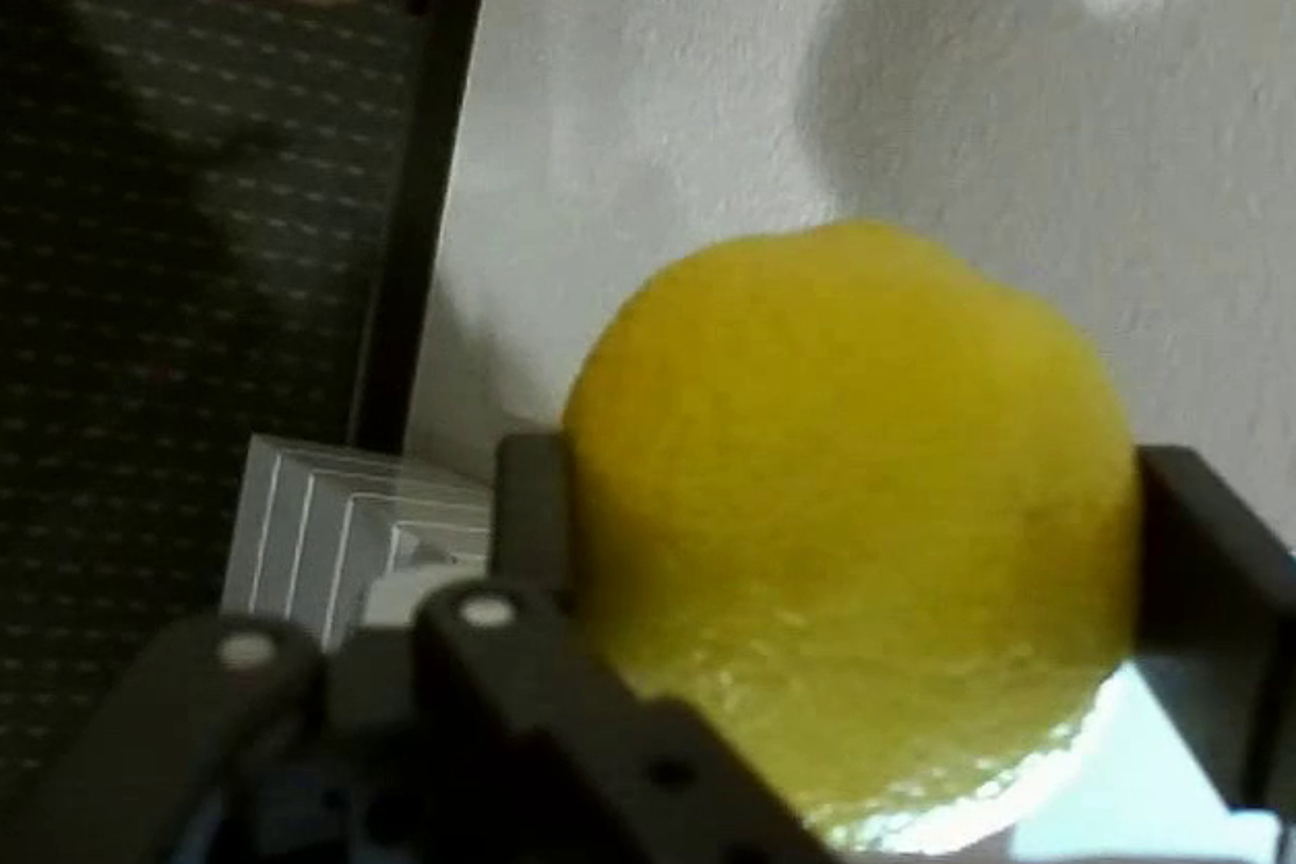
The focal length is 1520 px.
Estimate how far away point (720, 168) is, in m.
0.765
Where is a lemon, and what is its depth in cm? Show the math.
Position in the image: (846, 420)
Edge pixels: (607, 327), (1097, 690)
Size in the image = √((1097 − 607)² + (690 − 327)²) = 610 px
True size ≈ 6.0 cm
Distance from the camera = focal length × true size ÷ size in the image = 1520 × 6.0 ÷ 610 = 15.0 cm
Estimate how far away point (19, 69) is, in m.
1.071
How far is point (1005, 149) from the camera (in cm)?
59.2
